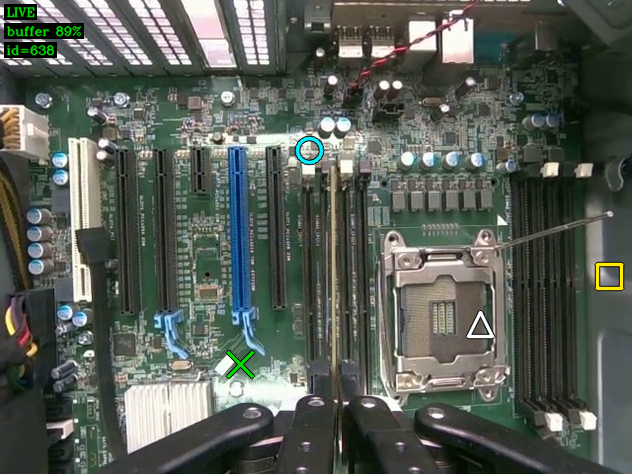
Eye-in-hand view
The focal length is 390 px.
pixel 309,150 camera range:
22.5 cm.
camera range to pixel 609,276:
22.6 cm.
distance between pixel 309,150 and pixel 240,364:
12.9 cm.
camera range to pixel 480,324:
23.0 cm.
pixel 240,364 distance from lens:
22.3 cm.
